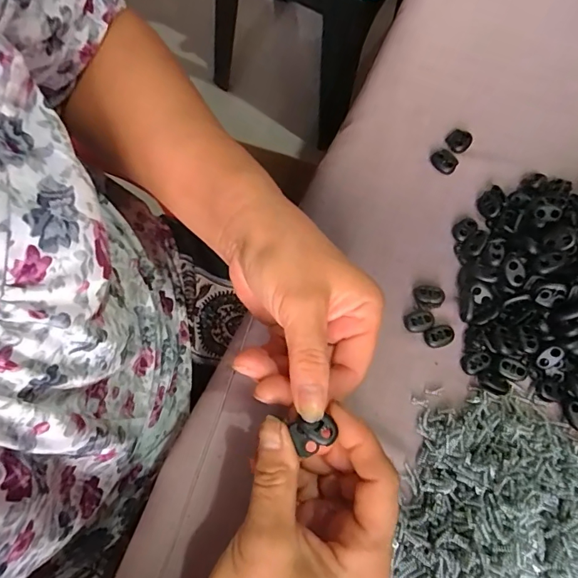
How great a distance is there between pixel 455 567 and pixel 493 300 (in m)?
0.18

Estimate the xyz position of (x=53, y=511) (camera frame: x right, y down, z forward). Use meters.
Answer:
(-0.129, 0.124, 0.239)

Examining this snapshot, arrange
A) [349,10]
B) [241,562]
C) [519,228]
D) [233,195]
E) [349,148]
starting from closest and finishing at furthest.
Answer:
[241,562] < [233,195] < [519,228] < [349,148] < [349,10]

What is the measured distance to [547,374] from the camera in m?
0.30

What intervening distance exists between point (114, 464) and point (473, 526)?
0.765 ft

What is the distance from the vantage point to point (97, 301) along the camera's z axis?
0.746 feet

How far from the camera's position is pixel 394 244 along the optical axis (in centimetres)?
34.0

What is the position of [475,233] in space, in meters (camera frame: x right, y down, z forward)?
(0.143, -0.041, 0.334)

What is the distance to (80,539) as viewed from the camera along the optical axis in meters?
0.33

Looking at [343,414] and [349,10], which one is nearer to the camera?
[343,414]

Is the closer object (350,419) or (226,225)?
(350,419)

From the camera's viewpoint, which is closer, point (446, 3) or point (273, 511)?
point (273, 511)

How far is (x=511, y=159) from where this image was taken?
367 mm

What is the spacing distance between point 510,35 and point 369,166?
0.20 m

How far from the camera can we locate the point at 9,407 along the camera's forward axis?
0.653 ft

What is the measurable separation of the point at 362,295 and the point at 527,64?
0.33 meters

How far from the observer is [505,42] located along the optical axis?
1.383ft

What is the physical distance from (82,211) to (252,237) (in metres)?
0.08

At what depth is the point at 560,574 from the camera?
225 mm

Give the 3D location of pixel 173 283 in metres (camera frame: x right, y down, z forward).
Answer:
(-0.104, -0.004, 0.408)

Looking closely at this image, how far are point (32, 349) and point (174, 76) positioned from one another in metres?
0.19

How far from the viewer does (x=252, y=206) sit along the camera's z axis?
0.24 metres

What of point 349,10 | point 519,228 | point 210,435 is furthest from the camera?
point 349,10
